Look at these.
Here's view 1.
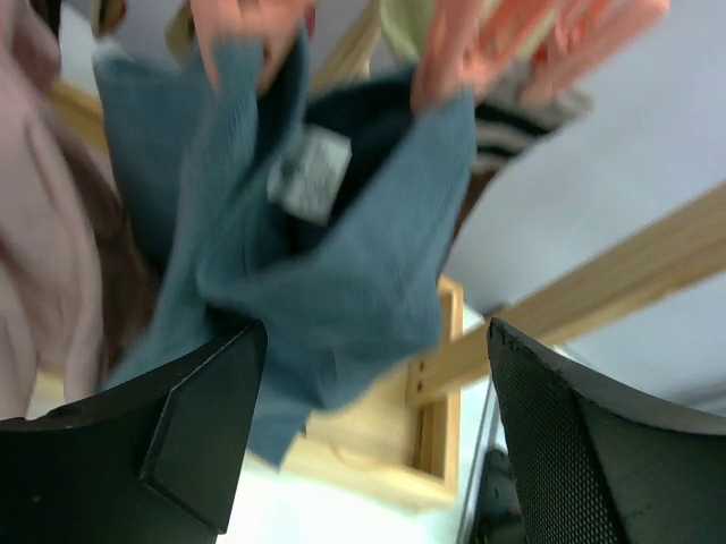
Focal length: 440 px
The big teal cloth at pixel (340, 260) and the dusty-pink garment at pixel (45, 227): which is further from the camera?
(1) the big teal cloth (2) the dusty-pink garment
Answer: 2
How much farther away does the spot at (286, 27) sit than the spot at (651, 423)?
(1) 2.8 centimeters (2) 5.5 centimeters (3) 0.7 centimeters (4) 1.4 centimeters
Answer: 1
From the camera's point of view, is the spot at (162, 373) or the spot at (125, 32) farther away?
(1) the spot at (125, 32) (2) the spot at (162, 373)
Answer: 1
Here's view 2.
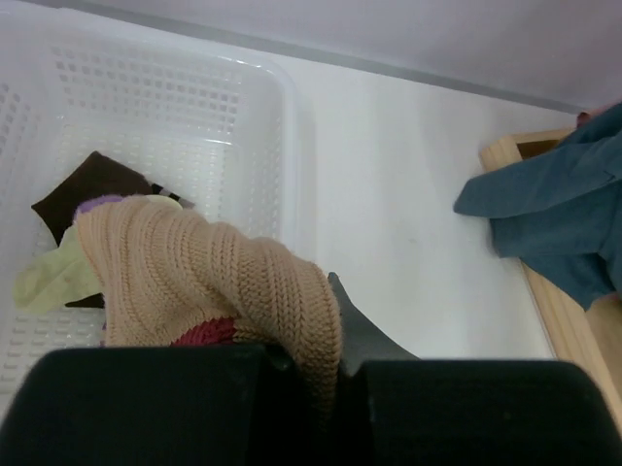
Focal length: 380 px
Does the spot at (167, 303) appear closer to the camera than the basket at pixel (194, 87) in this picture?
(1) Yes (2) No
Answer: 1
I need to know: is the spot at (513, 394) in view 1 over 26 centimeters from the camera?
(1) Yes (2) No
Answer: 2
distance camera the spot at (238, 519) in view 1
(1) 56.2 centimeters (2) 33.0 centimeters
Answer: 2
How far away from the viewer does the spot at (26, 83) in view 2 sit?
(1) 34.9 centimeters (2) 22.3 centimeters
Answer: 1
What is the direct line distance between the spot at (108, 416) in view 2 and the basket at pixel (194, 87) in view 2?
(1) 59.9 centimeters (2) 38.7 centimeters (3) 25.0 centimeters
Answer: 2
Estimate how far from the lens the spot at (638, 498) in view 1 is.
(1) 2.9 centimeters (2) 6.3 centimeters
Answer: 2
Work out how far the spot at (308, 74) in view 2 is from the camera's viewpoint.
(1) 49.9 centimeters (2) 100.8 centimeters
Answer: 1
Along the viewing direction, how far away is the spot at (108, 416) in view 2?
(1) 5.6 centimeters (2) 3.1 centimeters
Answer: 2
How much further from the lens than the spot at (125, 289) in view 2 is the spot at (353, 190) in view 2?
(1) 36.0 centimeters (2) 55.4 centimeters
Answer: 1
